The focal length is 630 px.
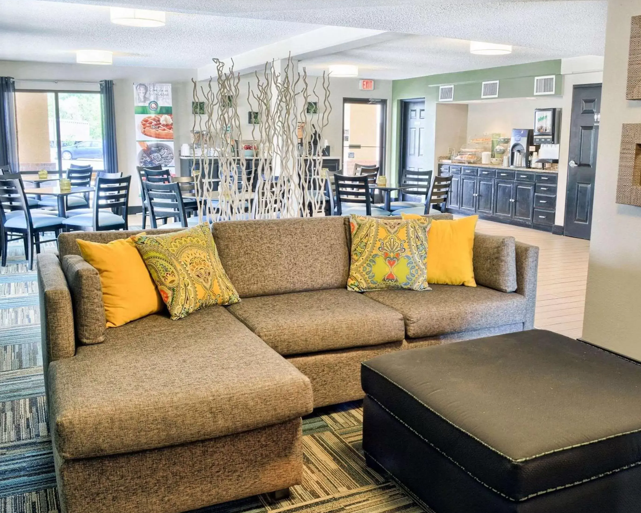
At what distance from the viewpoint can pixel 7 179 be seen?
6087 millimetres

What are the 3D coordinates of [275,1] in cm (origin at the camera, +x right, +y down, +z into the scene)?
(-30, -166, 413)

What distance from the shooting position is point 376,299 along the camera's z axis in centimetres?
326

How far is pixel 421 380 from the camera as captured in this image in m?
2.19

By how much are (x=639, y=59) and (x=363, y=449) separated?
246cm

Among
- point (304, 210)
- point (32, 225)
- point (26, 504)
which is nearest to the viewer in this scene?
point (26, 504)

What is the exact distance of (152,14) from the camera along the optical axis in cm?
532

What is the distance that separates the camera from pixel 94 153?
10.5 m

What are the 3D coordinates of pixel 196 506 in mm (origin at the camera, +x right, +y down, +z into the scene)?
(-415, 839, 2115)

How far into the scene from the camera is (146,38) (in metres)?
7.18

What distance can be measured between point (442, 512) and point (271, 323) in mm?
1127

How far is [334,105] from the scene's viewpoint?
38.3 feet

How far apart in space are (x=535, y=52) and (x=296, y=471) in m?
6.89

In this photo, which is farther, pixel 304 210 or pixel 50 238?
pixel 50 238

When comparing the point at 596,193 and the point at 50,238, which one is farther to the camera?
the point at 50,238

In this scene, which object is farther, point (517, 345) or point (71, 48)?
point (71, 48)

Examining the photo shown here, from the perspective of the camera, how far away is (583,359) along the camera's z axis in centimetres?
236

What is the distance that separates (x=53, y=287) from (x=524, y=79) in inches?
318

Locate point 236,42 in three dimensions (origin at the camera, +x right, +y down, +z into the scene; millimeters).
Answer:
(-982, -2501, 7397)

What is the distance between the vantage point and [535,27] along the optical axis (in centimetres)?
542

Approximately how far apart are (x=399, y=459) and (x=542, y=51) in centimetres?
653

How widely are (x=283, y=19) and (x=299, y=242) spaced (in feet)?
7.78

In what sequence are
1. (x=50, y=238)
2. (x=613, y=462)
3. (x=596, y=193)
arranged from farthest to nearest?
(x=50, y=238), (x=596, y=193), (x=613, y=462)
